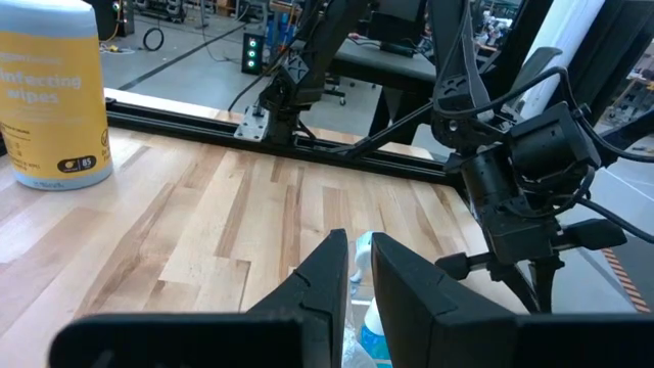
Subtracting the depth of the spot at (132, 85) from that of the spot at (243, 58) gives 100 centimeters.
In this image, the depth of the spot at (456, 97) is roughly 38 centimeters.
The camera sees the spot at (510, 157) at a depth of 36 centimeters.
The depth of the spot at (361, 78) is 94 centimeters.
